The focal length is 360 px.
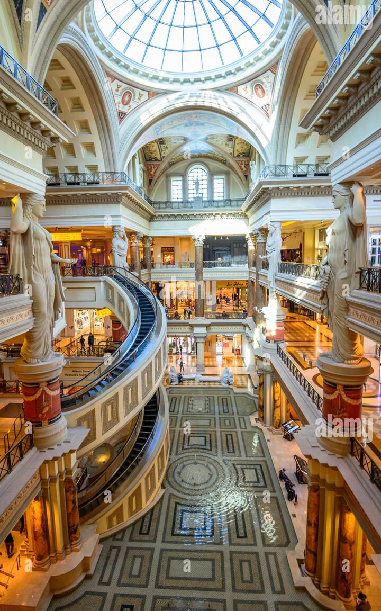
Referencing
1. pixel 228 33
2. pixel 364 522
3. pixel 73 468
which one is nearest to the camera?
pixel 364 522

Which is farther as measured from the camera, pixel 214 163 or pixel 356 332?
pixel 214 163

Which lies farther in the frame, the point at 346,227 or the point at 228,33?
the point at 228,33

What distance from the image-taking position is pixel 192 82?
1501 centimetres

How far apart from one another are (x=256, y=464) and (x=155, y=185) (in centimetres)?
1728

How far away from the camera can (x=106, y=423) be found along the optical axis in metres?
8.03

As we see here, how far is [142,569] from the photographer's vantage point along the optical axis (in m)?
7.32

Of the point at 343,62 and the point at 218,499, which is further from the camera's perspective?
the point at 218,499

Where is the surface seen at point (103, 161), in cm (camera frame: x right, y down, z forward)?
(-342, -564, 1434)

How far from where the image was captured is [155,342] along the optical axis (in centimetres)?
985

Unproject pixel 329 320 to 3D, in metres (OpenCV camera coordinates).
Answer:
(2.56, 0.27, 6.68)

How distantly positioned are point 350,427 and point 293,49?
35.8 feet

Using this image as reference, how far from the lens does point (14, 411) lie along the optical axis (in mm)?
9981

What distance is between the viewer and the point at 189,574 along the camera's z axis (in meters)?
7.22

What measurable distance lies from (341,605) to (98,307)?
35.7ft

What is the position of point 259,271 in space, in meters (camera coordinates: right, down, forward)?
(3.18, -1.58, 16.91)

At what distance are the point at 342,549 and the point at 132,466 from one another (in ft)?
16.7

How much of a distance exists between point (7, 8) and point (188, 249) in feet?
63.4

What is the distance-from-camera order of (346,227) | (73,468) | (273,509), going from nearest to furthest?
1. (346,227)
2. (73,468)
3. (273,509)

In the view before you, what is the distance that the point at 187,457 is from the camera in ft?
37.5

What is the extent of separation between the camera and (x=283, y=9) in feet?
37.3

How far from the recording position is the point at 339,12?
6637 mm

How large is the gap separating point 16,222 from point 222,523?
8038mm
